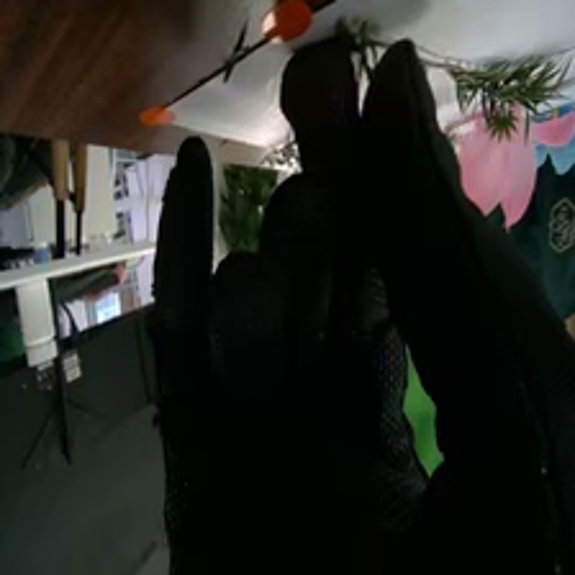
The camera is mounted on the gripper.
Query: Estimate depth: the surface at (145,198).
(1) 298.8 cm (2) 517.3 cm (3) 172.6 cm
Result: 1
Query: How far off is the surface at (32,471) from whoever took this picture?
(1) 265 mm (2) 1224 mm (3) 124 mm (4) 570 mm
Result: 4
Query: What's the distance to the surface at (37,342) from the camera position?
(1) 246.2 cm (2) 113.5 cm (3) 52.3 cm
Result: 3
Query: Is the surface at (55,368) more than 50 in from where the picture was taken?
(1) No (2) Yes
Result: 1
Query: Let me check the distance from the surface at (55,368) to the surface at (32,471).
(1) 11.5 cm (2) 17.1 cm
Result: 1
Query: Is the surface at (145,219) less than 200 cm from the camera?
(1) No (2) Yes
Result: 1
